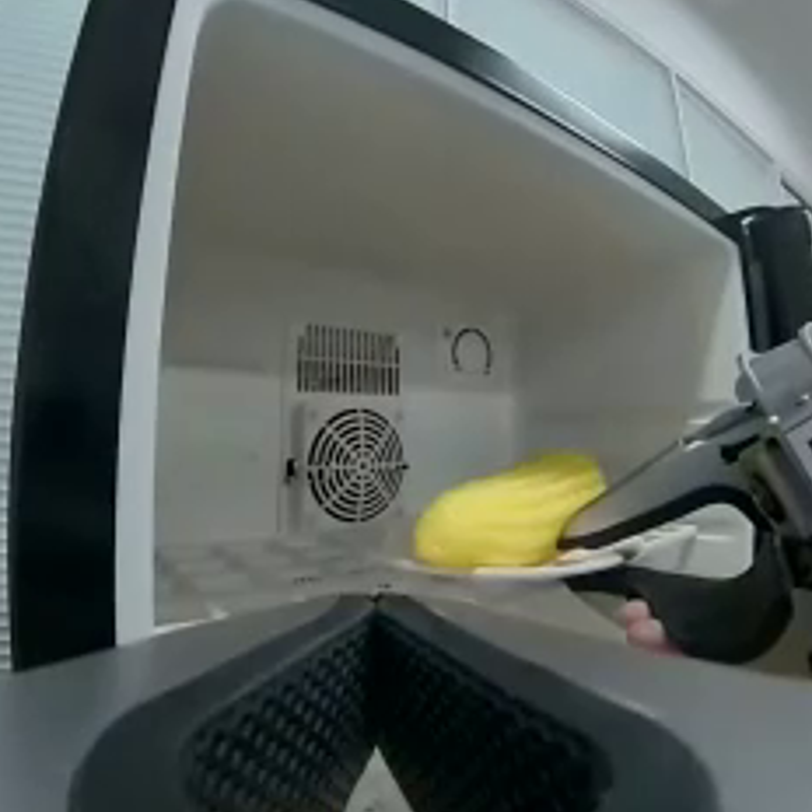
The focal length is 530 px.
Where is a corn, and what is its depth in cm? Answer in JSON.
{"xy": [502, 519], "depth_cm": 20.9}
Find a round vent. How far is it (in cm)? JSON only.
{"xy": [355, 463], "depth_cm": 35.5}
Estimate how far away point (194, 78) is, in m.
0.150
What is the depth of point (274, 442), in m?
0.332
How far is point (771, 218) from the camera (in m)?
0.305
